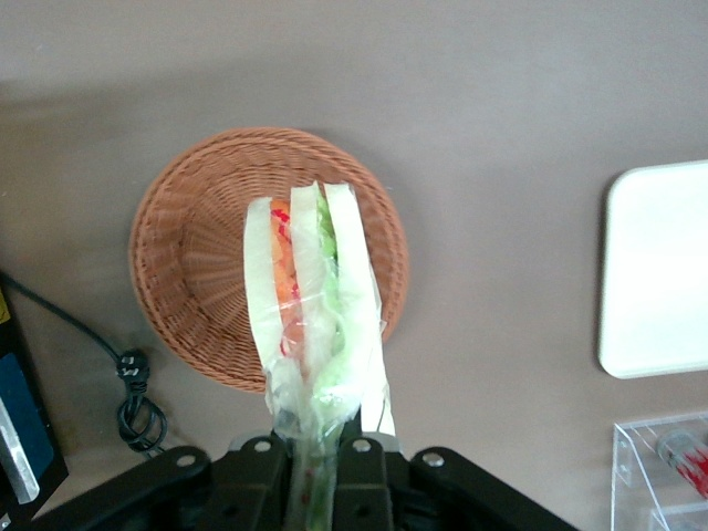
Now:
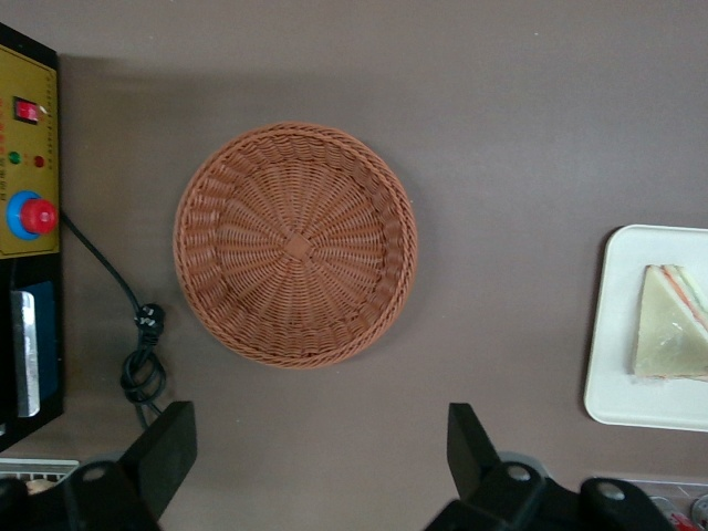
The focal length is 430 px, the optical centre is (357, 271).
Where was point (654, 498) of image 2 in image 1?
[676, 435]
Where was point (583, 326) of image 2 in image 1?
[591, 285]
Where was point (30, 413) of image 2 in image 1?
[31, 497]
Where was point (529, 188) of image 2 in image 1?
[516, 149]
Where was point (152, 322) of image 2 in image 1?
[135, 371]
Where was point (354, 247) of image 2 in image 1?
hidden
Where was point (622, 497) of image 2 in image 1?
on the gripper
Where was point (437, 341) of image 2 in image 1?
[441, 328]
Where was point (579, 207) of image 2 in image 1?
[573, 160]
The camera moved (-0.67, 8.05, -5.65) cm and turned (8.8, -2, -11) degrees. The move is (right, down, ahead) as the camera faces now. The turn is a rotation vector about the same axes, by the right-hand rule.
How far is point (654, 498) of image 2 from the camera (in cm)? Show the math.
In image 1: (676, 435)
Lens distortion: small
With the camera's turn undone = (676, 435) rotated by (-8.8, 2, 11) degrees = (681, 590)
Shift in y = 590 − 498 = 92 px
Pixels from centre = 590 − 271 = 319 px
Depth = (focal length × move down − pixels from centre × move ahead) / shift = (430 × 8.05 − 319 × (-5.65)) / 92 = (3461.5 − (-1802.35)) / 92 = 5263.85 / 92 = 57.2 cm
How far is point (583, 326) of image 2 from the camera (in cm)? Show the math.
In image 1: (591, 285)
Lens distortion: small
With the camera's turn undone = (591, 285) rotated by (-8.8, 2, 11) degrees = (603, 401)
Shift in y = 401 − 326 = 75 px
Pixels from centre = 401 − 271 = 130 px
Depth = (focal length × move down − pixels from centre × move ahead) / shift = (430 × 8.05 − 130 × (-5.65)) / 75 = (3461.5 − (-734.5)) / 75 = 4196 / 75 = 55.9 cm
